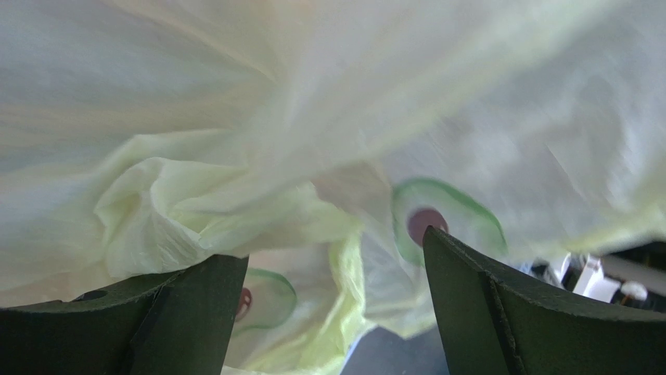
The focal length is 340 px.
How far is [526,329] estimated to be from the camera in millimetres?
68

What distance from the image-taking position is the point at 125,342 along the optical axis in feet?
0.205

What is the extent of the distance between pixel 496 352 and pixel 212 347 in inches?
3.23

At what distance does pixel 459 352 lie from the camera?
0.103 meters

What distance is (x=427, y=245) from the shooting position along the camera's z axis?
0.144 m

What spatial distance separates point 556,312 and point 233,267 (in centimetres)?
10.1

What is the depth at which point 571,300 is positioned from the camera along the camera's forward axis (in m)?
0.076

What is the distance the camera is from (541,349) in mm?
63

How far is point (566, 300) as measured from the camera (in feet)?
0.246

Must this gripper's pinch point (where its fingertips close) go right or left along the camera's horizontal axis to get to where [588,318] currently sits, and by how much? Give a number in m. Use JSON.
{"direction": "right", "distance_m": 0.040}

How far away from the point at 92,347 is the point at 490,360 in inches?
3.33

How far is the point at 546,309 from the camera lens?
0.209 feet

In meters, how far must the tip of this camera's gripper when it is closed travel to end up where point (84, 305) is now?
0.101

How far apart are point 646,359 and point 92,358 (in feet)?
0.279

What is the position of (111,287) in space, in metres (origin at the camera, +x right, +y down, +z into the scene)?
(-0.052, 0.022, 0.077)

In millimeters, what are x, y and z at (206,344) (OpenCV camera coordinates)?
(-39, 46, 101)

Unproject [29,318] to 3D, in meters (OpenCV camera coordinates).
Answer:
(-0.042, 0.017, 0.045)

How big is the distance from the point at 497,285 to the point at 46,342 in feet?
0.297

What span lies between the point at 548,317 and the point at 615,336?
15 mm

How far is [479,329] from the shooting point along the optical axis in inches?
3.52

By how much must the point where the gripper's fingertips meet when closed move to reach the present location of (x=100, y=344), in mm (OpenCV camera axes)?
(-40, 7, -93)
